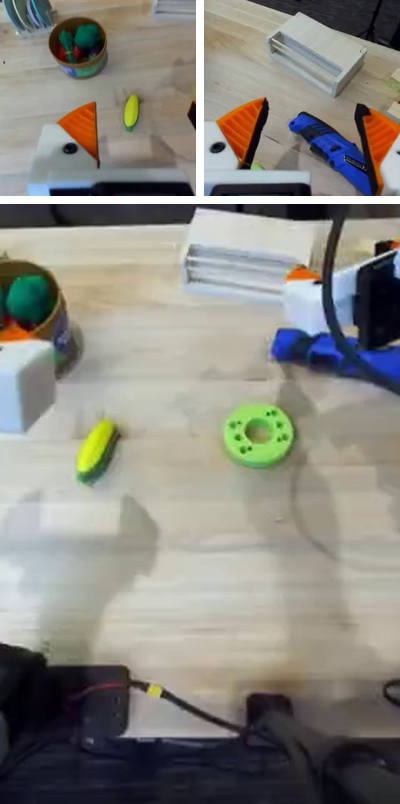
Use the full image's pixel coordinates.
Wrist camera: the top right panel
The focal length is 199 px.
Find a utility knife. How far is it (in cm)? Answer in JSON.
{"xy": [329, 147], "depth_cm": 32.0}
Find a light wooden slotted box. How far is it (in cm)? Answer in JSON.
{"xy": [315, 52], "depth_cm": 40.0}
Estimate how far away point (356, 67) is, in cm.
41.5
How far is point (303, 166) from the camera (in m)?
0.341
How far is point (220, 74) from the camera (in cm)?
43.5
